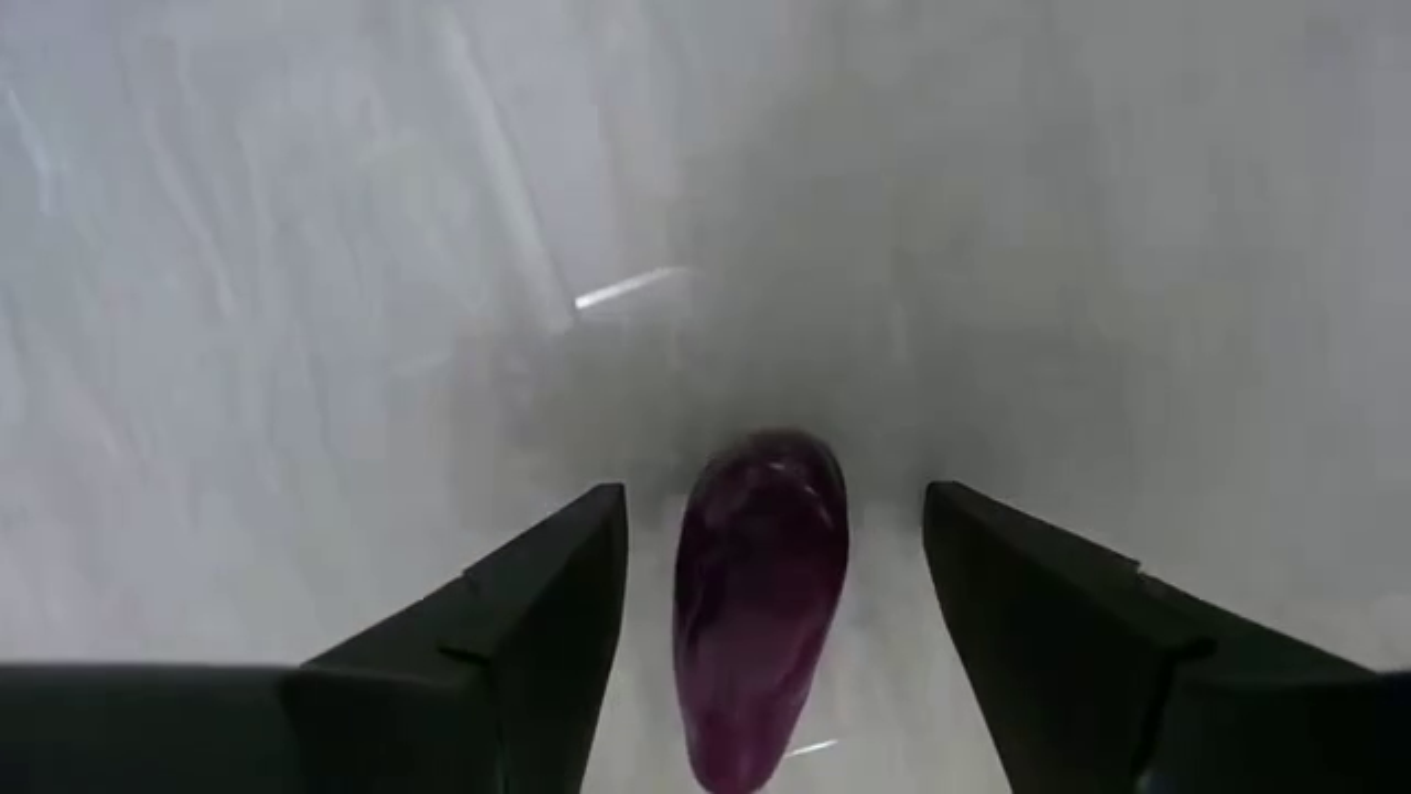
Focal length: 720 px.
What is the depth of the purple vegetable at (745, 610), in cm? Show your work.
True size ≈ 2.1 cm
Endpoints: (674, 600), (831, 623)
Apparent size = √((831 - 674)² + (623 - 600)²) = 159 px
Distance = focal length × true size / apparent size = 720 × 2.1 / 159 = 9.5 cm
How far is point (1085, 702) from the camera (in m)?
0.069
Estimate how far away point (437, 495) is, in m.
0.110
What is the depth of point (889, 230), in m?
0.097
